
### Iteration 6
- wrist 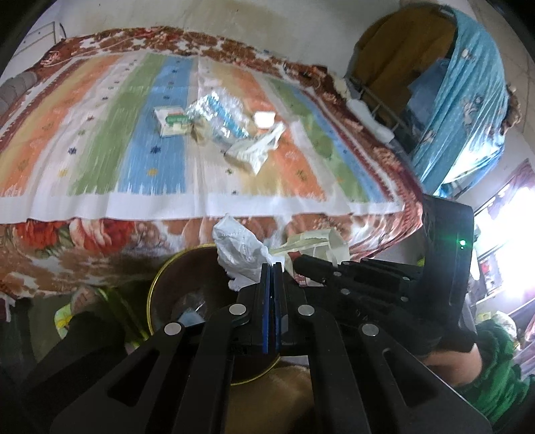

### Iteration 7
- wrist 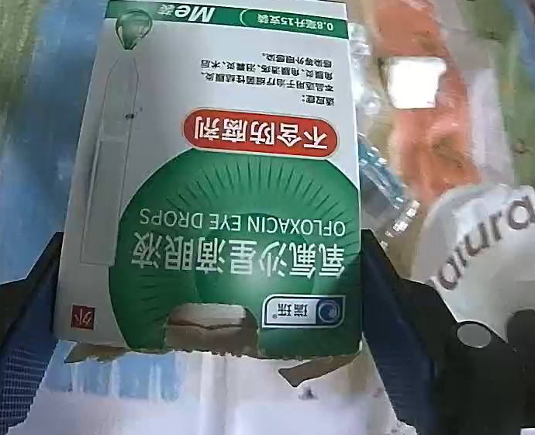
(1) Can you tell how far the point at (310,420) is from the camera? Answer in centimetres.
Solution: Around 29.4 centimeters
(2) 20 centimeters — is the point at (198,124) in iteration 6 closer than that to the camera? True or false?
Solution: False
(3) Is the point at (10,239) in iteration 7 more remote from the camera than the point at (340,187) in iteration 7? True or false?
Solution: True
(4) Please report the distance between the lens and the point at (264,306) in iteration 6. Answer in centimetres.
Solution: Around 8.5 centimeters
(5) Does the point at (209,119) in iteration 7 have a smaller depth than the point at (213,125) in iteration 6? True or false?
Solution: True
